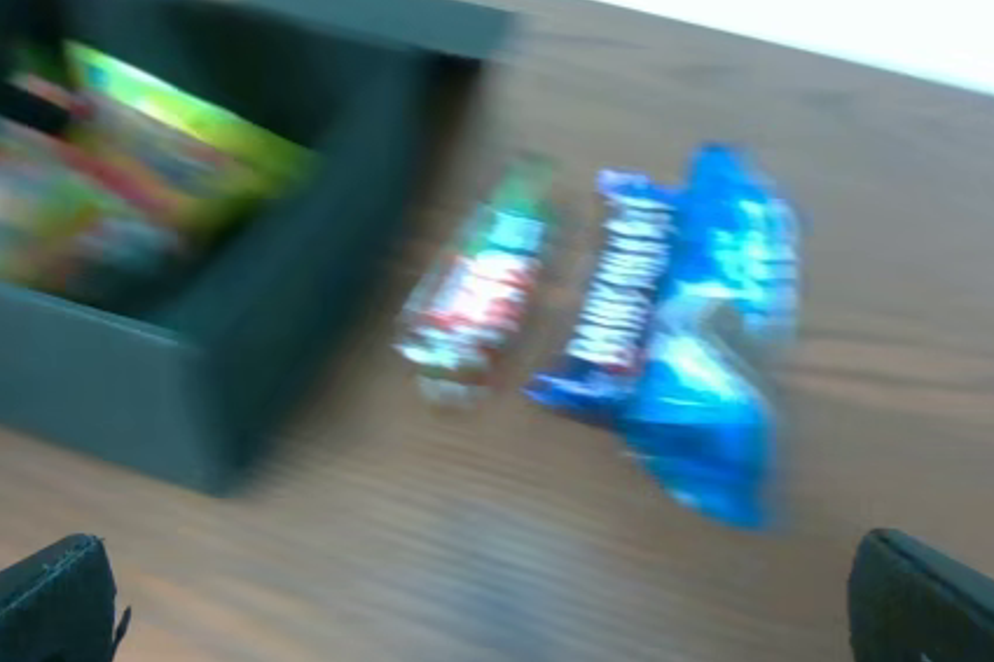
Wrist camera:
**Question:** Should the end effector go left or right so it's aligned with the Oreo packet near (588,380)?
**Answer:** Right.

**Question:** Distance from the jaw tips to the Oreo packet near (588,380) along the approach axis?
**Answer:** 174 mm.

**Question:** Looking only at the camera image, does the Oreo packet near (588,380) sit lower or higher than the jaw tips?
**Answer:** Higher.

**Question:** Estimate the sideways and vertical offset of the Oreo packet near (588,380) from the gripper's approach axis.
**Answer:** Right 42 mm / down 66 mm.

